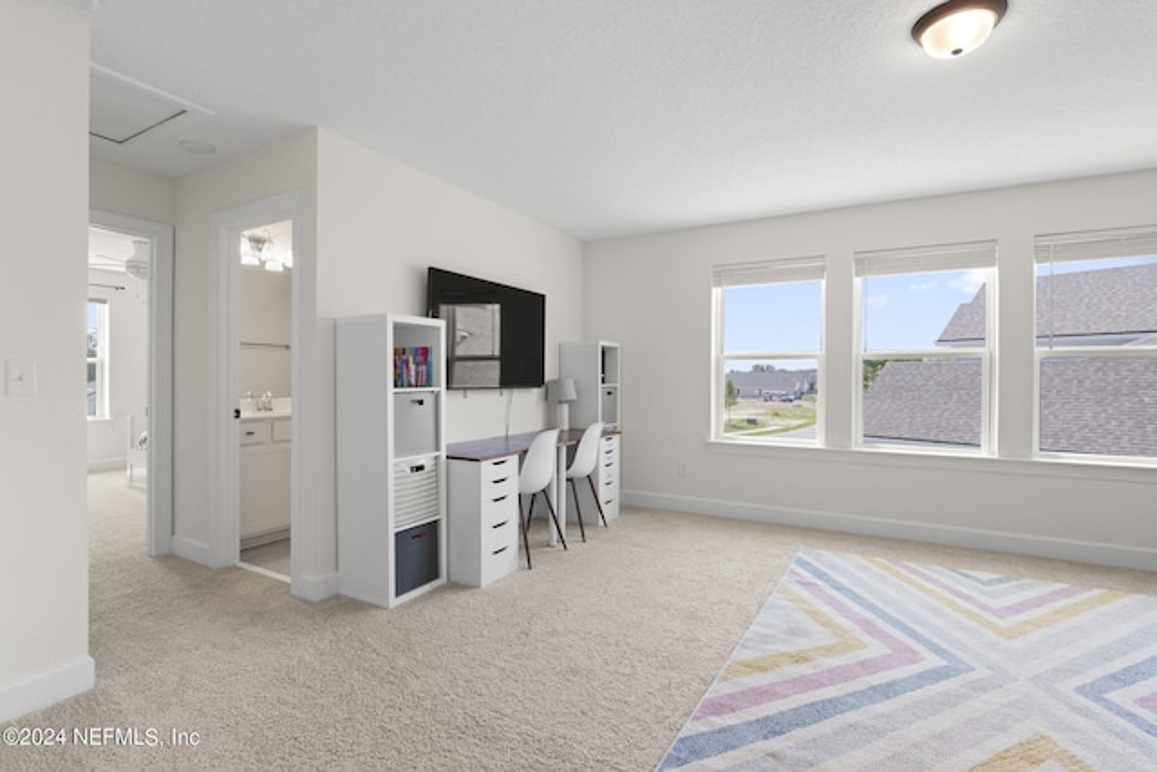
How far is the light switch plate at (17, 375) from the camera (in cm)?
198.1
